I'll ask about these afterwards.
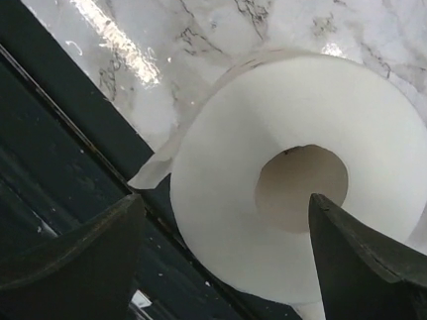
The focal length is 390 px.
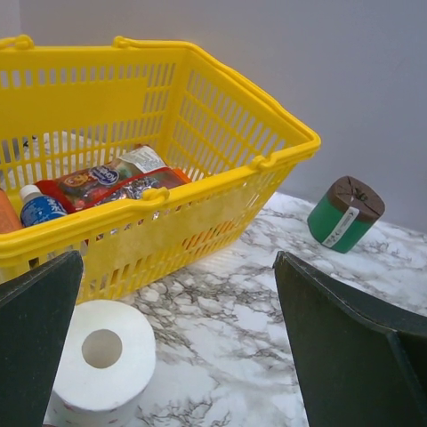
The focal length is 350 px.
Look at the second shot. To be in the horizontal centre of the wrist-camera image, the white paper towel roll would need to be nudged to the right.
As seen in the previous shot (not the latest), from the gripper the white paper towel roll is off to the right.
